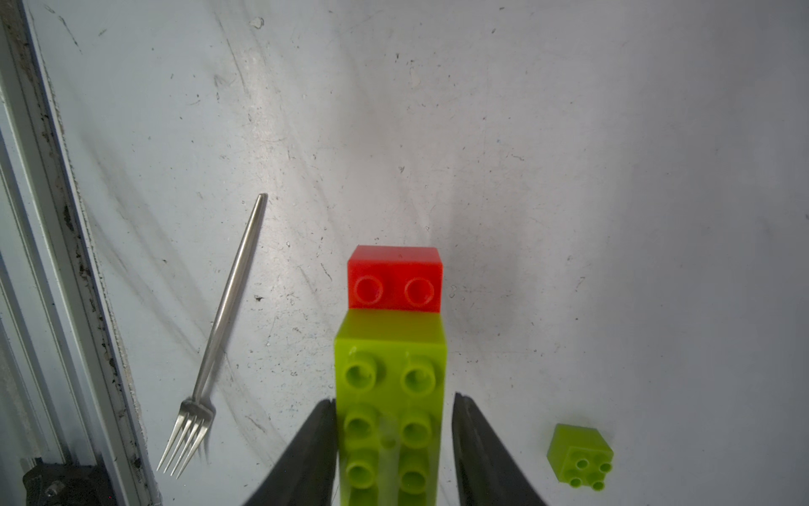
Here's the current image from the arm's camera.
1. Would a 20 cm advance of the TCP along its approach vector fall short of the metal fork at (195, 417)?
nope
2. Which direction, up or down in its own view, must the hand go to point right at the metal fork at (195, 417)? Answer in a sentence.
Pointing the TCP at the metal fork at (195, 417) means moving it in the image down.
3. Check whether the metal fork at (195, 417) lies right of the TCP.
nope
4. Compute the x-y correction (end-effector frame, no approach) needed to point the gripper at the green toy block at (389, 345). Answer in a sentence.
Relative to where the gripper currently aims, the green toy block at (389, 345) lies 0.2 cm left and 3.2 cm up.
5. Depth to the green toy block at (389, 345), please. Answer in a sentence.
Along the camera's viewing axis, the green toy block at (389, 345) is 7.7 cm out.
